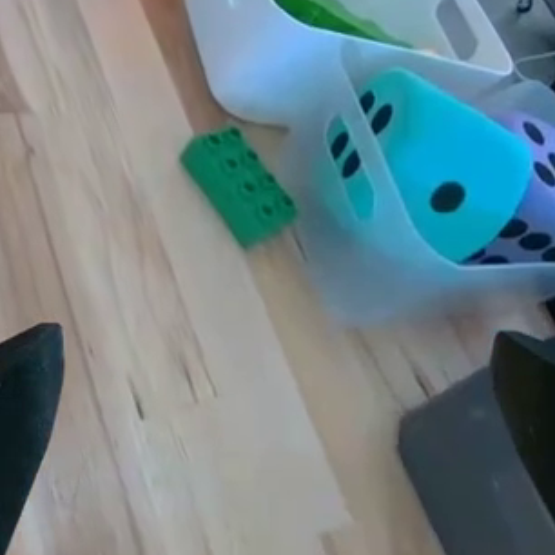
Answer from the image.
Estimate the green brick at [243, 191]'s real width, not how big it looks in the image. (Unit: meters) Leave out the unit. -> 0.034
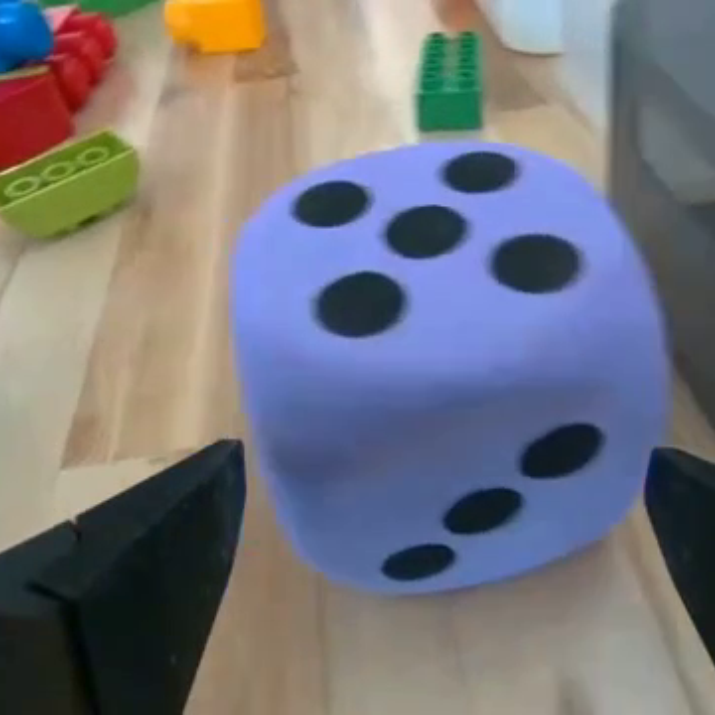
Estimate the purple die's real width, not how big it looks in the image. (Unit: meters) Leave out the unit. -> 0.074
